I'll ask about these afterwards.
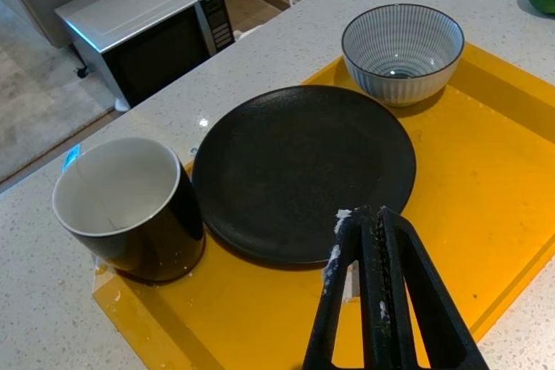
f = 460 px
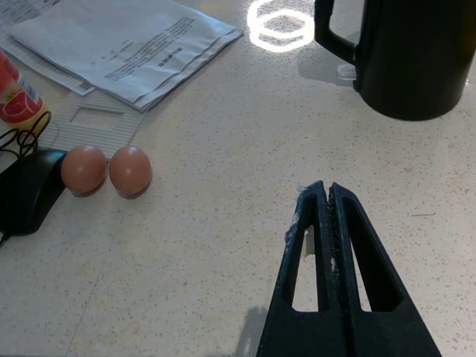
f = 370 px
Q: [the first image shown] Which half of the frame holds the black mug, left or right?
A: Left
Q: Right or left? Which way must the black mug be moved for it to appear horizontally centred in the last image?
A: Left
